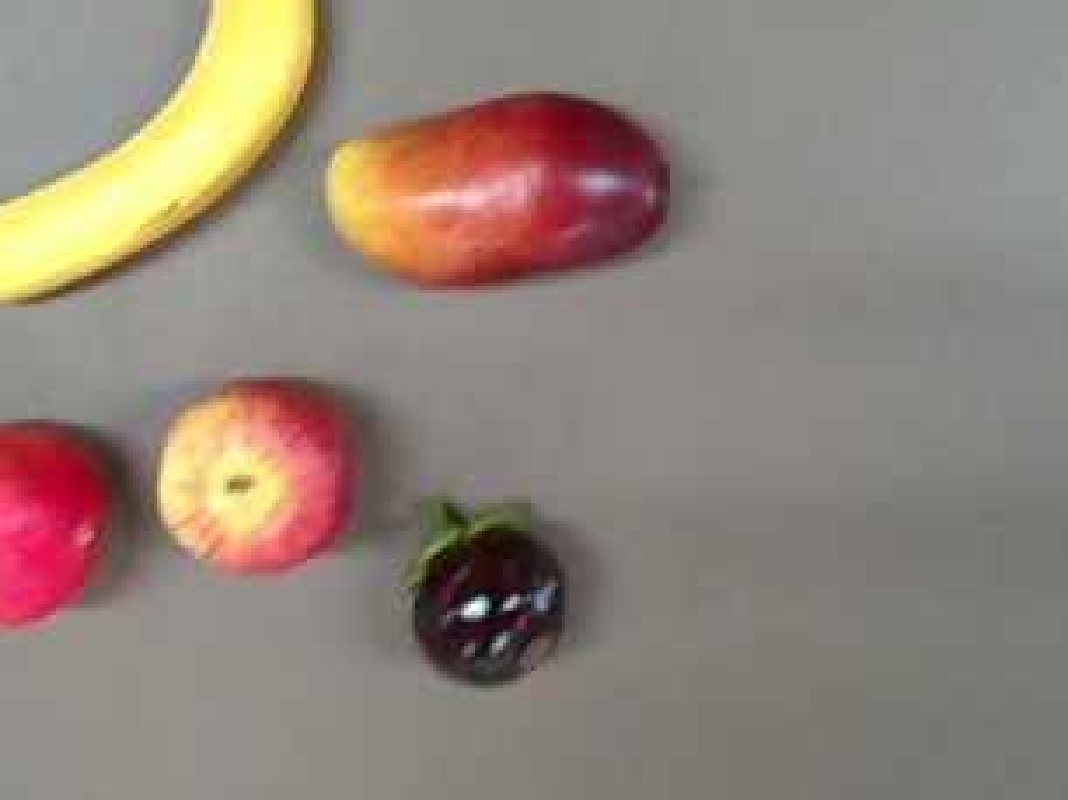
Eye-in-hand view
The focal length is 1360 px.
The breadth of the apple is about 7 cm.
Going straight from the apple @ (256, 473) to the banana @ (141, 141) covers 13 cm.
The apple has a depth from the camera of 48 cm.
